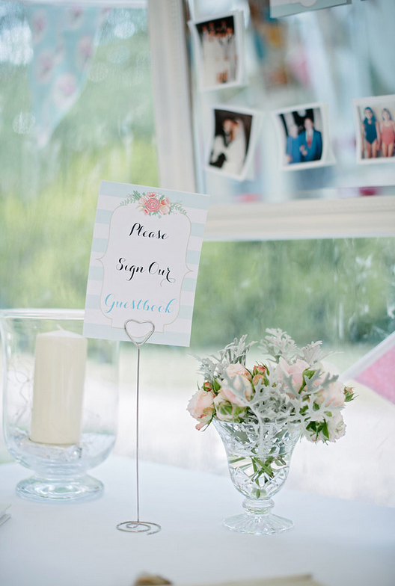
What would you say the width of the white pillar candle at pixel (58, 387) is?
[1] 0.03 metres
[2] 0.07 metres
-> 2
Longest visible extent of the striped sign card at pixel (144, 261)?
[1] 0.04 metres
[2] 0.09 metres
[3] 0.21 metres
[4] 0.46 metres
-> 3
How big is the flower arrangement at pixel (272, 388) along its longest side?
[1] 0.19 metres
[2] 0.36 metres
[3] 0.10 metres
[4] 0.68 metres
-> 1
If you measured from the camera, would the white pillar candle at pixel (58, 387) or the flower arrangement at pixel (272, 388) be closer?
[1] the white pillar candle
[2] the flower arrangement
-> 2
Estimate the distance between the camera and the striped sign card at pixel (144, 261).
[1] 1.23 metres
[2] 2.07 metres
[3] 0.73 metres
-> 1
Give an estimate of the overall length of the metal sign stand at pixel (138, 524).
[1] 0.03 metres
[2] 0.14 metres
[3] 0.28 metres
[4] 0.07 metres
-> 3
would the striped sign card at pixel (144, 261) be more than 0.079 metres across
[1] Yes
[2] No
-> 1
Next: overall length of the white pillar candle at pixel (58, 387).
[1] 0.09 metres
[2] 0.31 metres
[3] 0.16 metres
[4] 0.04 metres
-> 3
